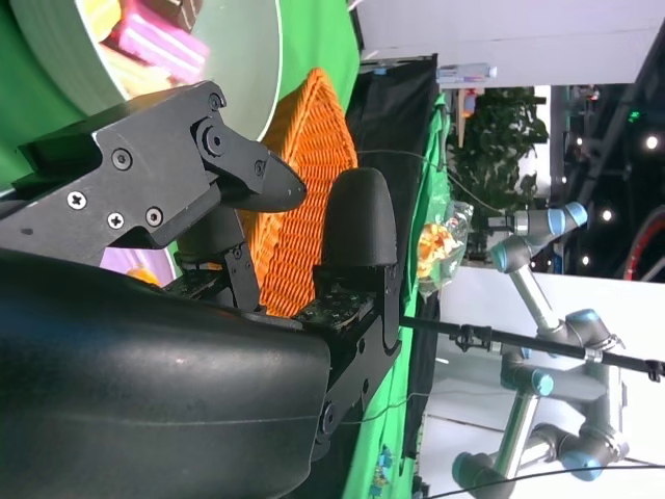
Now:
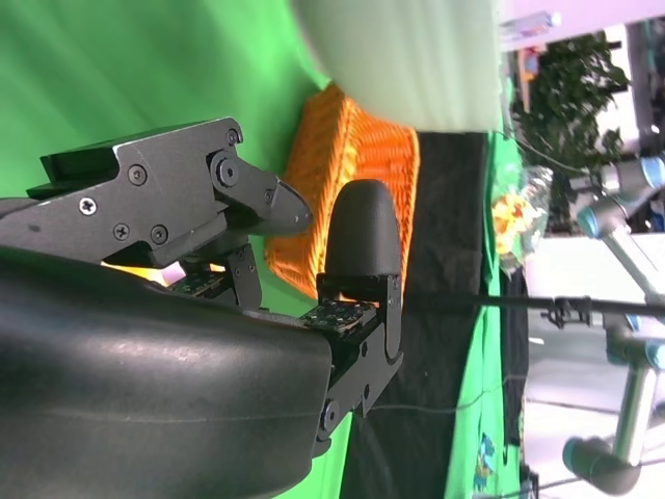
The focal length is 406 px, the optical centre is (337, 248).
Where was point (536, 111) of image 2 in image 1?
[468, 147]
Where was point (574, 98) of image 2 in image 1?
[501, 140]
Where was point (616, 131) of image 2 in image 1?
[533, 177]
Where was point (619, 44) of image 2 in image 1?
[544, 100]
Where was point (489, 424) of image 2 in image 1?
[390, 437]
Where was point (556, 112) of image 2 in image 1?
[485, 151]
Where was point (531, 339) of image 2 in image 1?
[438, 359]
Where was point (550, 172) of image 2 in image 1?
[471, 208]
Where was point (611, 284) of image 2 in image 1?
[511, 316]
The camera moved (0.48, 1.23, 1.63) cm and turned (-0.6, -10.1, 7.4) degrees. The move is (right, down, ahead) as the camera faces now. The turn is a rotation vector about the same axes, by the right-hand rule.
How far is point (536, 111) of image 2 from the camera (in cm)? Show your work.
Same point in image 1: (468, 147)
Lens distortion: small
Corrected for the turn = (468, 147) rotated by (0.6, 10.1, -7.4) degrees = (537, 113)
Disparity in y = 113 − 111 = 2 px, too small to triangulate
Depth by eye ≈ 468.6 cm
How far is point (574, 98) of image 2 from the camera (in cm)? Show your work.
Same point in image 1: (501, 140)
Lens distortion: small
Corrected for the turn = (501, 140) rotated by (0.6, 10.1, -7.4) degrees = (574, 98)
Disparity in x = 574 − 574 = 0 px, too small to triangulate
Depth by eye ≈ 451.0 cm
